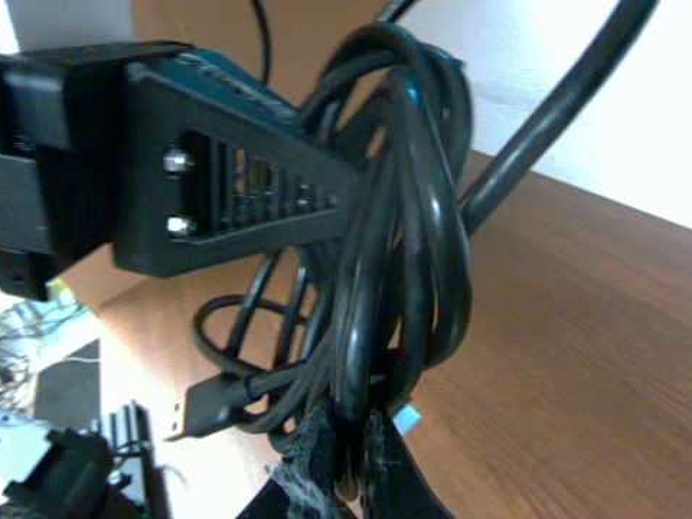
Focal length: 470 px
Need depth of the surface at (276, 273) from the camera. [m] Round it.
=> 0.84 m
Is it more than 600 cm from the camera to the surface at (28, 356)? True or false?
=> false
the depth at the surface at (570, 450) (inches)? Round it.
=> 17 in
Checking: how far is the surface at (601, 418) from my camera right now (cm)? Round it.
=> 45 cm
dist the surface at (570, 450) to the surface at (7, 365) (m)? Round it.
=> 2.85 m
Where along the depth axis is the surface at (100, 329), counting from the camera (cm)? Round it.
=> 88 cm
